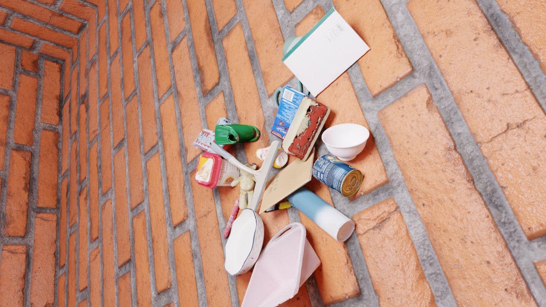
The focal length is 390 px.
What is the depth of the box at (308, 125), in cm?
110.5
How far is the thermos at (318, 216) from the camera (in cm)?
104.5
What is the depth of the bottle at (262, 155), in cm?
120.9
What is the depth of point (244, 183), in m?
1.24
